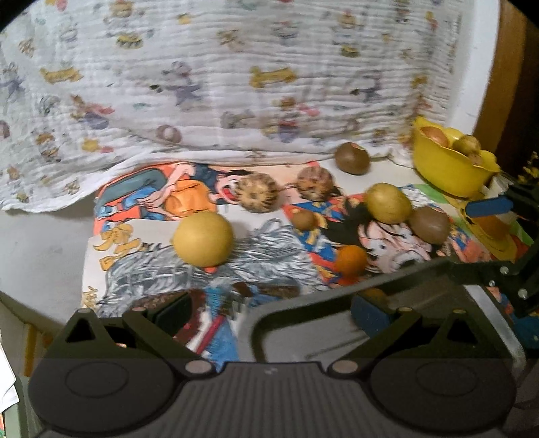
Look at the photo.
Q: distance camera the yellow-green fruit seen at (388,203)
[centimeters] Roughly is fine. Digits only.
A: 30
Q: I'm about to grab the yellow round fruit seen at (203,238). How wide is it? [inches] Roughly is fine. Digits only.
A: 2
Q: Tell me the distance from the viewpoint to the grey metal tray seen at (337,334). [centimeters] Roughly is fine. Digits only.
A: 21
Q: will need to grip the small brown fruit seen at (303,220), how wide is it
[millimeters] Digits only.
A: 30
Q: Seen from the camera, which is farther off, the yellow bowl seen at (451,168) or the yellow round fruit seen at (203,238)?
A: yellow bowl
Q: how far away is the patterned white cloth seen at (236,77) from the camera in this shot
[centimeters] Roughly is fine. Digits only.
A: 28
